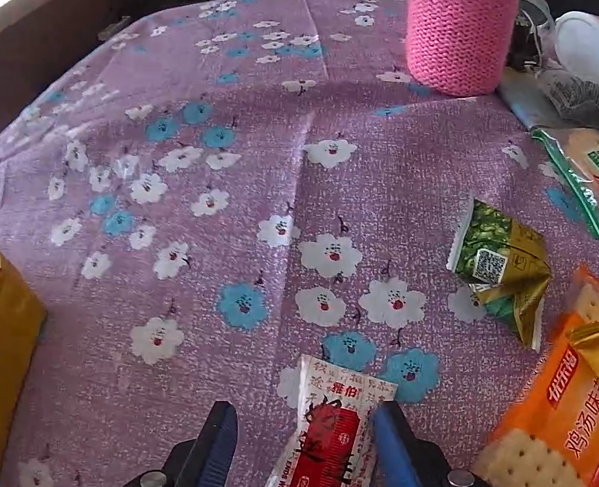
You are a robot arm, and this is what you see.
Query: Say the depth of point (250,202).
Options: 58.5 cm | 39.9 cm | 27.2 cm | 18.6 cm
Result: 18.6 cm
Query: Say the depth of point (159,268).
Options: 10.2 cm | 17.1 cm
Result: 17.1 cm
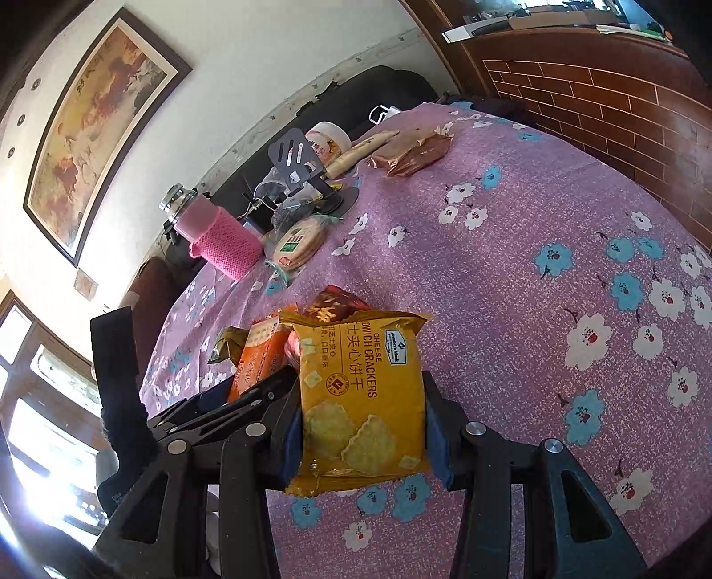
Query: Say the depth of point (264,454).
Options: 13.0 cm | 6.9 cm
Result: 6.9 cm
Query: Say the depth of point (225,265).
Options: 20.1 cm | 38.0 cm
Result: 38.0 cm
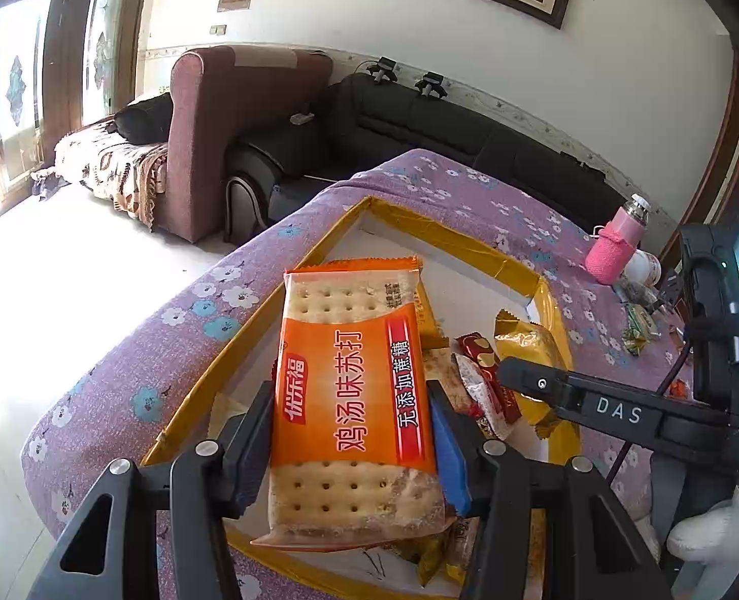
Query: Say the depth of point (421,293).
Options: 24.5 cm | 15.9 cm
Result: 24.5 cm
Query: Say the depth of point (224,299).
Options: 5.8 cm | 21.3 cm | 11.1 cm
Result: 21.3 cm
